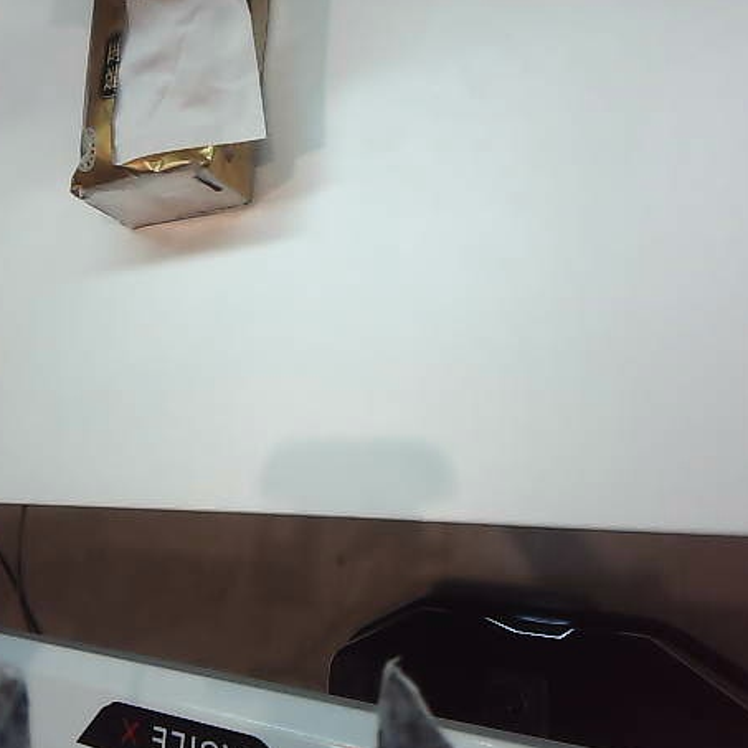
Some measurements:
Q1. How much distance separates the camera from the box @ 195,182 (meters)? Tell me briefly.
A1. From the lens, the box @ 195,182 is about 0.412 m away.

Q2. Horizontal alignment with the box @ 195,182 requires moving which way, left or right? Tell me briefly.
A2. The side of the gripper that the box @ 195,182 is on is the left.

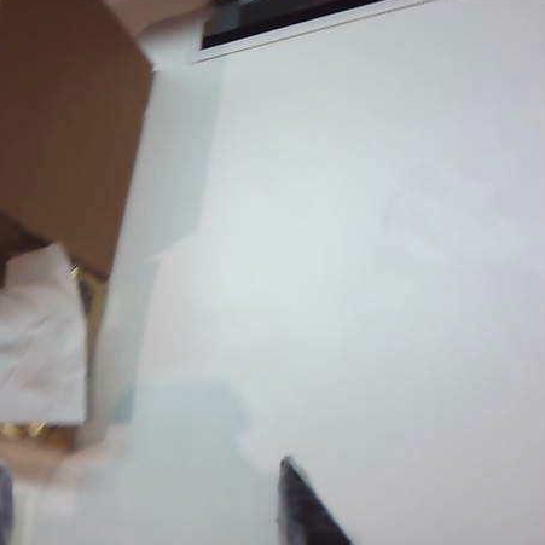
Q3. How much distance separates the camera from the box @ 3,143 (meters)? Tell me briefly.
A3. From the lens, the box @ 3,143 is about 0.368 m away.

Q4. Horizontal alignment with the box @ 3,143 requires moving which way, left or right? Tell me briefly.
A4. The side of the gripper that the box @ 3,143 is on is the left.

